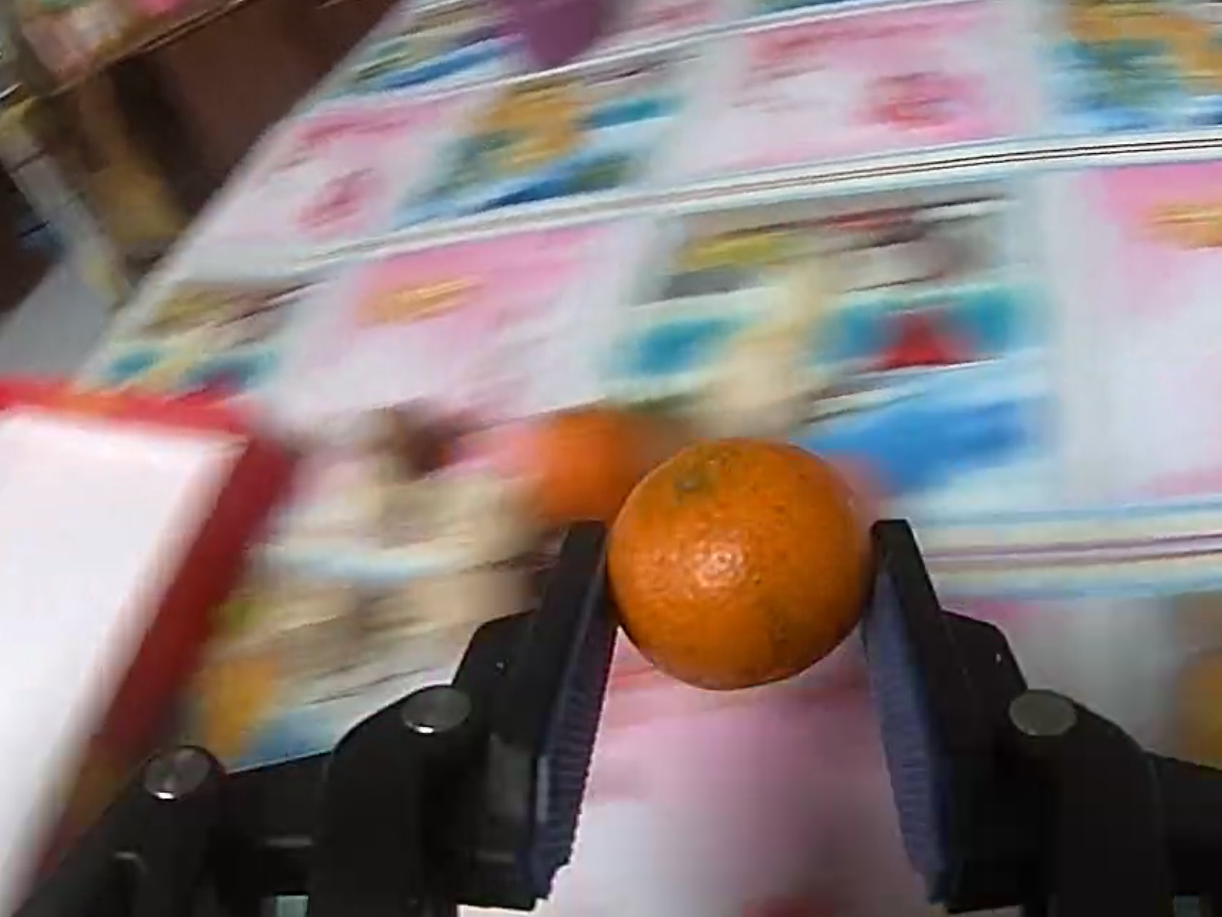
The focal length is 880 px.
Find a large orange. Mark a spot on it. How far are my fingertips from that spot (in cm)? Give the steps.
Where the fingertips would meet: at (739, 570), depth ≈ 12.9 cm
Large orange: at (738, 556), depth ≈ 10.3 cm
Ahead = object depth − fingertip depth = 10.3 − 12.9 = -2.6 cm
Right of the fingertips ≈ 0.0 cm
Down from the fingertips ≈ -0.9 cm
Total distance = √(ahead² + right² + down²) = √((-2.6)² + 0.0² + (-0.9)²) = 2.8 cm
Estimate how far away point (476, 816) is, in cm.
6.5
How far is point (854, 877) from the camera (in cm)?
14.3
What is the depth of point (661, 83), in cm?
40.8
